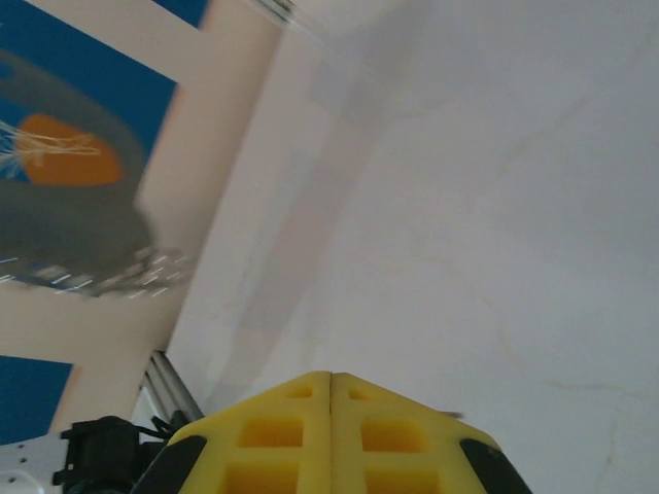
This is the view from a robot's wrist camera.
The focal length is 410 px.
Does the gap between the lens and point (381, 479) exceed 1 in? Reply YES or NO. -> YES.
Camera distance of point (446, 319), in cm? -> 29.5 cm.
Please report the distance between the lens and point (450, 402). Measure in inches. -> 10.7 in.
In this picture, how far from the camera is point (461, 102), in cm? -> 34.9 cm.
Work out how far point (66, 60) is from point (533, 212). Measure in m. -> 0.720 m.
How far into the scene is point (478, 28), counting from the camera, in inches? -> 14.2 in.
